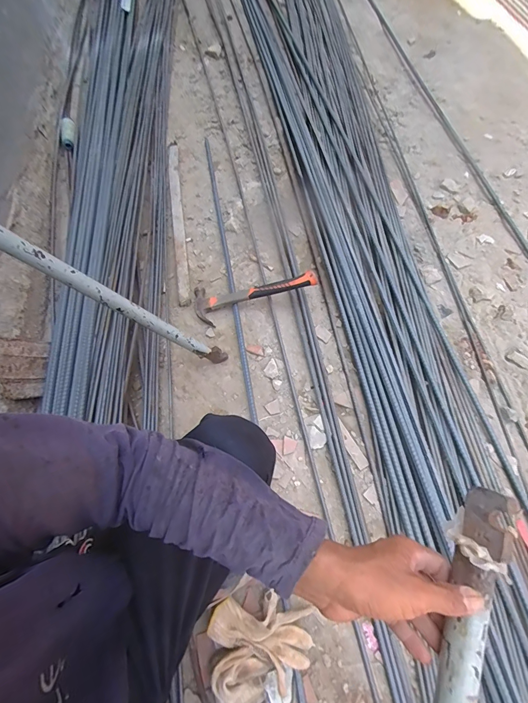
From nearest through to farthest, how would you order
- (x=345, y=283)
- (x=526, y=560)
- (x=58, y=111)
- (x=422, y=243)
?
(x=526, y=560)
(x=345, y=283)
(x=422, y=243)
(x=58, y=111)

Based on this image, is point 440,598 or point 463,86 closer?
point 440,598

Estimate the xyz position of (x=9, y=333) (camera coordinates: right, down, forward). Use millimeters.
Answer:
(-554, -38, 756)

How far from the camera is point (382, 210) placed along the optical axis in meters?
1.126

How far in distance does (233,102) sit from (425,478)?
1.642 meters

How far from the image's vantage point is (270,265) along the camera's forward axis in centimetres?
103.7

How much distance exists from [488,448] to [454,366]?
20.6 cm

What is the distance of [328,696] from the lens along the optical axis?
0.602m

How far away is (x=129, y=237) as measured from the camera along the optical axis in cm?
98.7

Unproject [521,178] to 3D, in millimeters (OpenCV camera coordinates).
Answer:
(897, -604, 1211)

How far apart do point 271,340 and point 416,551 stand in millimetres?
651

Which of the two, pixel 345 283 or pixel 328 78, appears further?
pixel 328 78

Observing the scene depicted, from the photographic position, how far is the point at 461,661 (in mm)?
280

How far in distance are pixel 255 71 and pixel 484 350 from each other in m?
1.634

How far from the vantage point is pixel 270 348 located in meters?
0.901

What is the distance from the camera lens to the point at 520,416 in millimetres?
816

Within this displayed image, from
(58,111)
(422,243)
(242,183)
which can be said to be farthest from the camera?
(58,111)

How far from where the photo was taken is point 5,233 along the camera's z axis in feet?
1.566

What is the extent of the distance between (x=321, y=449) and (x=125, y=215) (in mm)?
861

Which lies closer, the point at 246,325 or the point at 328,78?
the point at 246,325

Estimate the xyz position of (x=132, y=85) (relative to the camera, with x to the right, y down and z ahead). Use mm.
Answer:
(-592, -1198, 1559)

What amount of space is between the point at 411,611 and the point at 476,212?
4.094 feet

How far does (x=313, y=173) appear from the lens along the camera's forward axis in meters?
1.235
